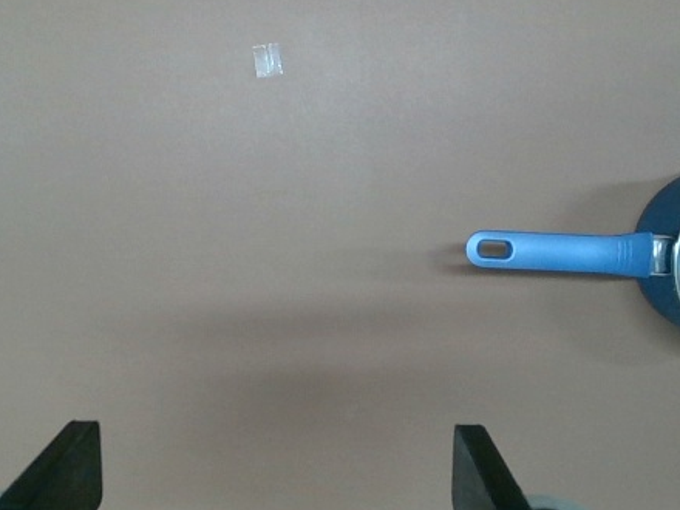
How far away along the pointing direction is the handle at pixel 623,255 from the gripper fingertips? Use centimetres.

31.8 centimetres

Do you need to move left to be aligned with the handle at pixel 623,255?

No

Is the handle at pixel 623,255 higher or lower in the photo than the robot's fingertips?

Higher

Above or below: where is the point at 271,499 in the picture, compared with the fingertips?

Below

